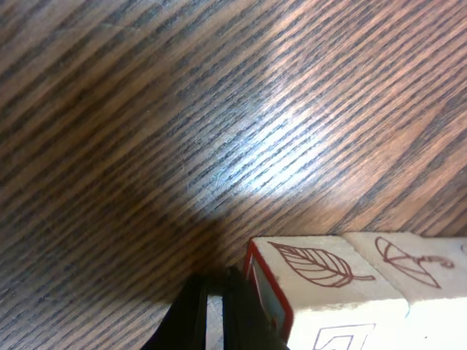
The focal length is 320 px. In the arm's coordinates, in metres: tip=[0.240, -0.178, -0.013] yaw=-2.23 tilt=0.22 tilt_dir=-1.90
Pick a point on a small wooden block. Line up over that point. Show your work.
Small wooden block: at (333, 306)
Where the gripper would land: (206, 285)
Error right in the picture: about 0.023 m
Error up in the picture: about 0.015 m, ignoring height (the point only appears below the landing spot because of the viewpoint)
Picture right, in the arm's axes = (cos(yaw), sin(yaw)) = (cos(-2.23), sin(-2.23)) = (-0.612, -0.790)
Picture up, in the arm's axes = (-sin(yaw), cos(yaw)) = (0.790, -0.612)
Move = error right * picture right + error up * picture up = 0.023 * (-0.612, -0.790) + 0.015 * (0.790, -0.612) = (-0.002, -0.027) m
Target = tip + move = (0.240, -0.178) + (-0.002, -0.027) = (0.238, -0.205) m
Distance to move = sqrt((-0.002)^2 + (-0.027)^2) = 0.027 m
Lined up already (within 0.02 m)? 0.027 >= 0.02, so no
